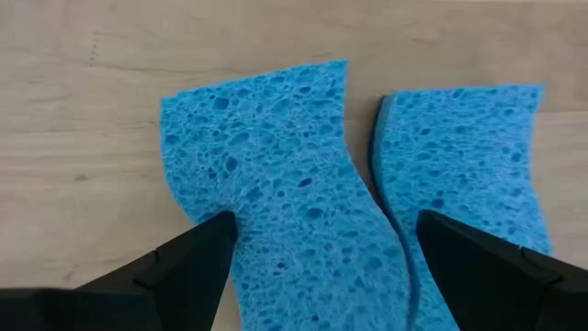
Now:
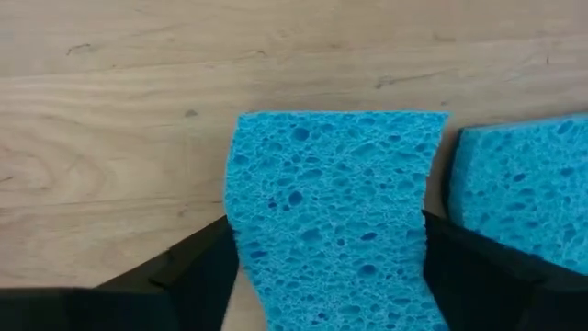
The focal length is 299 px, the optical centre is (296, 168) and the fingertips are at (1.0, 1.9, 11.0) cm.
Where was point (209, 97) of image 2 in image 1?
[100, 164]
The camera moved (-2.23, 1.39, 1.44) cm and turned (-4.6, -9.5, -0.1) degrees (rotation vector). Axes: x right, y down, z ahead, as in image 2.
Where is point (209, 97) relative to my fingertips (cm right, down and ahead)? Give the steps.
Match in image 1: (100, 164)
Lens distortion: small
Corrected for the turn = (100, 164) rotated by (4.6, 9.5, 0.1) degrees = (164, 141)
Shift in x = 164 - 209 = -45 px
Pixels from centre = 164 - 296 = -132 px
Depth = (focal length * move right - pixels from centre * move ahead) / shift = (299 * (-2.23) - (-132) * 1.44) / (-45) = (-666.77 - (-190.08)) / (-45) = -476.69 / (-45) = 10.6 cm
Right of the camera = (x - centre x) * depth / focal length = (209 - 296) * 10.6 / 299 = -3.1 cm
Down from the camera = (y - centre y) * depth / focal length = (97 - 168) * 10.6 / 299 = -2.5 cm
Offset = (right, down, depth) - fingertips = (-3.1, -2.5, 10.6) - (1.0, 1.9, 11.0) = (-4.1, -4.4, -0.4) cm
If I closed now, would that point be between the fingertips? no
